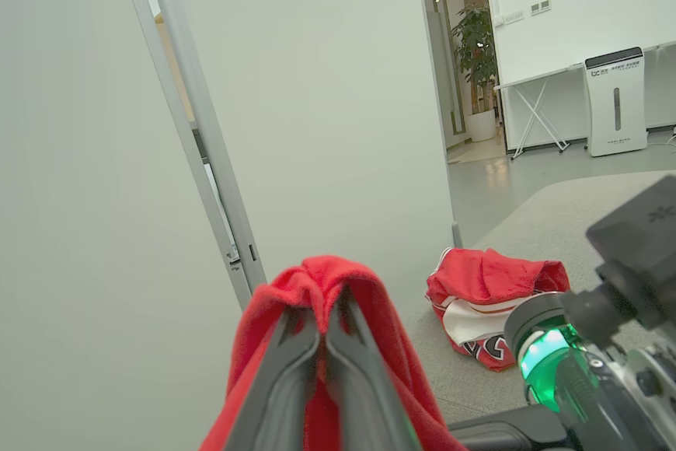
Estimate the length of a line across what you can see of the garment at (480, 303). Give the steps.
True size ~ 13.2 cm
Opposite edges: (451, 344), (515, 258)
Size in pixels = sqrt((515 - 451)**2 + (344 - 258)**2) = 107 px
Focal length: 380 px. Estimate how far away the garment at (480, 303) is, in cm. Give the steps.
Depth = focal length * true size / size in pixels = 380 * 13.2 / 107 = 46.9 cm
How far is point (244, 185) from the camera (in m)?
0.768
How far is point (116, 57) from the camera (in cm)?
58.2
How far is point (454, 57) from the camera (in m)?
4.506
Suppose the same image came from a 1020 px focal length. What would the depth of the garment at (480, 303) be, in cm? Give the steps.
Depth = focal length * true size / size in pixels = 1020 * 13.2 / 107 = 125.8 cm
